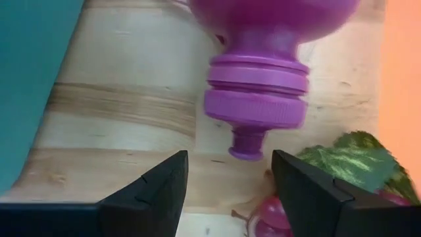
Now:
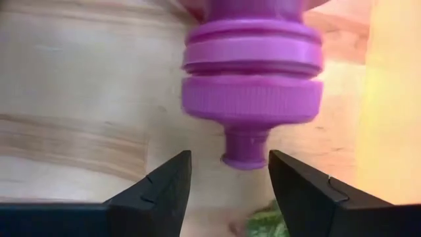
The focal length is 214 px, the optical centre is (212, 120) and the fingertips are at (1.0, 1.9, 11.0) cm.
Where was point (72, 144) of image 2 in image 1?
[140, 106]
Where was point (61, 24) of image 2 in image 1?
[129, 14]
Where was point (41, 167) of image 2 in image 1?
[118, 125]
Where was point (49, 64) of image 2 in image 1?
[120, 45]
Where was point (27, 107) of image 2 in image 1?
[106, 78]
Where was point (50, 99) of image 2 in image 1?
[122, 71]
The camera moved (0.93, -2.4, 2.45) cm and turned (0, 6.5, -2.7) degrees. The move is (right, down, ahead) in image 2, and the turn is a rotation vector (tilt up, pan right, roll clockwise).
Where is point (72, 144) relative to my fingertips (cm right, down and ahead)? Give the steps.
Same point in image 1: (140, 106)
Lens distortion: small
Corrected for the turn = (140, 106) rotated by (0, -6.5, 2.7) degrees = (113, 101)
Parallax in y = 101 - 144 = -43 px
Pixels from centre = 101 - 120 = -19 px
Depth = (focal length * move down - pixels from centre * move ahead) / parallax = (214 * (-2.4) - (-19) * 2.45) / (-43) = (-513.6 - (-46.55)) / (-43) = -467.05 / (-43) = 10.9 cm
Right of the camera = (x - centre x) * depth / focal length = (72 - 212) * 10.9 / 214 = -7.1 cm
Down from the camera = (y - centre y) * depth / focal length = (144 - 120) * 10.9 / 214 = 1.2 cm
Offset = (right, down, depth) - fingertips = (-7.1, 1.2, 10.9) - (1.0, 1.9, 11.0) = (-8.1, -0.7, -0.1) cm
Between the fingers? no
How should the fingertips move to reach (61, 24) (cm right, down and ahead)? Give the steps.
Same point in image 1: (129, 14)
Lens distortion: small
Corrected for the turn = (129, 14) rotated by (0, -6.5, 2.7) degrees = (105, 4)
Parallax in x = 105 - 61 = 44 px
Pixels from centre = 105 - 212 = -107 px
Depth = (focal length * move right - pixels from centre * move ahead) / parallax = (214 * 0.93 - (-107) * 2.45) / 44 = (199.02 - (-262.15)) / 44 = 461.17 / 44 = 10.5 cm
Right of the camera = (x - centre x) * depth / focal length = (61 - 212) * 10.5 / 214 = -7.4 cm
Down from the camera = (y - centre y) * depth / focal length = (24 - 120) * 10.5 / 214 = -4.7 cm
Offset = (right, down, depth) - fingertips = (-7.4, -4.7, 10.5) - (1.0, 1.9, 11.0) = (-8.4, -6.6, -0.5) cm
Between the fingers? no
